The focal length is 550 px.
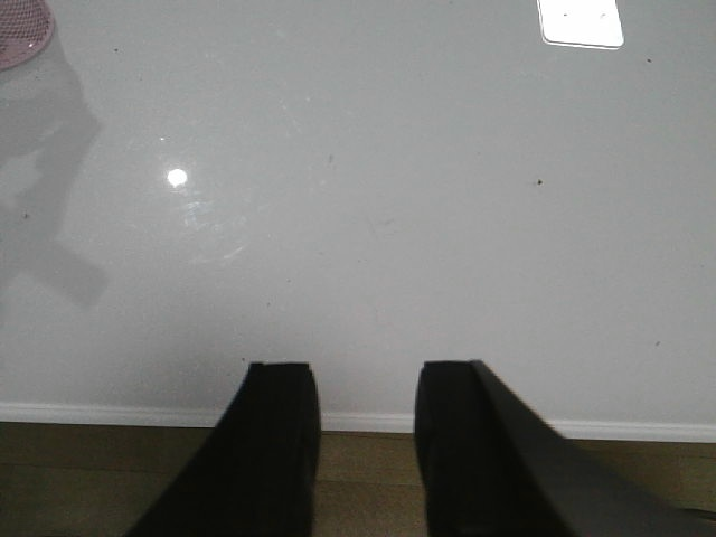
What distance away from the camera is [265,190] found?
14.86 inches

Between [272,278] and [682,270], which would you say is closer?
[272,278]

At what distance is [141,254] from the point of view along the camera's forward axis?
35.1cm

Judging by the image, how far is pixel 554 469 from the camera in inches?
2.85

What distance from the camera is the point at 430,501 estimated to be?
0.091 metres

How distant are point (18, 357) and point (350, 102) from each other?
0.901 feet

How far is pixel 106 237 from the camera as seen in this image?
354 millimetres

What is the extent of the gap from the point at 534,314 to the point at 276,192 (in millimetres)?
189

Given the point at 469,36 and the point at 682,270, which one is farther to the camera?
the point at 469,36

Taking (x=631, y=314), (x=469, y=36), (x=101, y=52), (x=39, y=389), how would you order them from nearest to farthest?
1. (x=39, y=389)
2. (x=631, y=314)
3. (x=101, y=52)
4. (x=469, y=36)

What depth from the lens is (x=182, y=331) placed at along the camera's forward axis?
1.093ft

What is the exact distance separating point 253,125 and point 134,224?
10.8 centimetres

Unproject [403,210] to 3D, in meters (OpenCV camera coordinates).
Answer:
(0.034, -0.031, 0.380)

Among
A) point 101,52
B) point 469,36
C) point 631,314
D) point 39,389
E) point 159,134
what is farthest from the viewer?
point 469,36

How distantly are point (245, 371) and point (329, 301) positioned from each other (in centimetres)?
6.7

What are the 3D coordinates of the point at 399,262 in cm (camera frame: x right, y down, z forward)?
(3.0, 0.4, 36.3)

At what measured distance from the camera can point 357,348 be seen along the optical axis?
0.337 metres

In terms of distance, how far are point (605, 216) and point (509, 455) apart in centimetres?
35.4

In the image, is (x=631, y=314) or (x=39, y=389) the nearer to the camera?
(x=39, y=389)

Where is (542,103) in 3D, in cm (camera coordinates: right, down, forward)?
(14.5, -11.8, 42.8)

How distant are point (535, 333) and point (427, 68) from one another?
8.68 inches

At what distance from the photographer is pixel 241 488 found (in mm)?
71

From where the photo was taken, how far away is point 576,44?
1.504ft
